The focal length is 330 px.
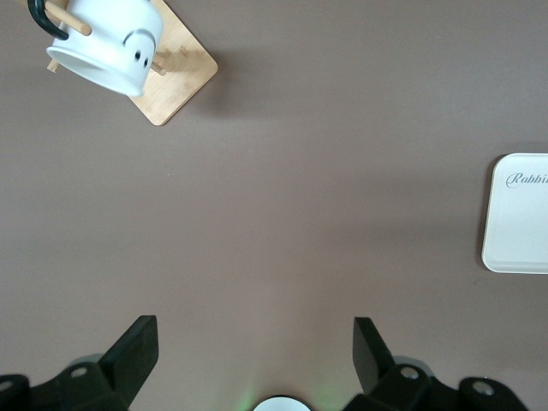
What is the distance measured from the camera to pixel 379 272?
0.645 metres

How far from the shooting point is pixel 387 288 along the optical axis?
2.132 ft

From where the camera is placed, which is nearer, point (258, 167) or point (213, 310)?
point (258, 167)

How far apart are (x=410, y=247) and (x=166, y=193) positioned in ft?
1.578

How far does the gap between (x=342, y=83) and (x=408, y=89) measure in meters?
0.115

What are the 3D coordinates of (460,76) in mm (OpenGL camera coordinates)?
(316, 228, -566)

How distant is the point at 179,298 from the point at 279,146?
0.373m

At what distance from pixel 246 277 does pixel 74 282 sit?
0.368 metres

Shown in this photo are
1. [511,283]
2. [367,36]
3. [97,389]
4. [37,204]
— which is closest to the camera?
[97,389]

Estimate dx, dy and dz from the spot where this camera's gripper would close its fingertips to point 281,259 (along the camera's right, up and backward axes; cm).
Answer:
(1.9, -3.8, -49.0)

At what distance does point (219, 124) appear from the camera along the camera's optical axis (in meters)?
0.612

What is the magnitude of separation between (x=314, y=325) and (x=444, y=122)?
0.459 m

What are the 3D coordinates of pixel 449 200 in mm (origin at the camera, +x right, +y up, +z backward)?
(317, 15, -608)

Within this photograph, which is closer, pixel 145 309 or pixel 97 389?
pixel 97 389

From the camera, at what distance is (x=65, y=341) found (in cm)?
72.9

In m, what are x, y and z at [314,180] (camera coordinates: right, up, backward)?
(0.071, 0.054, -0.619)

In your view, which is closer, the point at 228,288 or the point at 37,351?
the point at 228,288

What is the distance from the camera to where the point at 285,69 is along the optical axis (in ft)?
1.920

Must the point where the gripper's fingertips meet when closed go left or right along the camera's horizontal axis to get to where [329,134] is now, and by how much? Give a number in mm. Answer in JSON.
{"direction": "right", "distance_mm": 105}

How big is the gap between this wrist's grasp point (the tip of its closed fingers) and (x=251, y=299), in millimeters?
528

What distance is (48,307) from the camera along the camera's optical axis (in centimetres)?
71.5

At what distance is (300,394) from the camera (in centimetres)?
71.2

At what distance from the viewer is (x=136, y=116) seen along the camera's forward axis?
621 millimetres

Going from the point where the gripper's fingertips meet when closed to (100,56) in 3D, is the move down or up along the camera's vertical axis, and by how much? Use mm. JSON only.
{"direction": "up", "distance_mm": 211}

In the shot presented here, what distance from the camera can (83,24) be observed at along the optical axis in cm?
27.4

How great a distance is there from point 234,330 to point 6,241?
51.4 cm

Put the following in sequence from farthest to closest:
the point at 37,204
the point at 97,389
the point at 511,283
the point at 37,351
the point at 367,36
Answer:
1. the point at 37,351
2. the point at 37,204
3. the point at 511,283
4. the point at 367,36
5. the point at 97,389
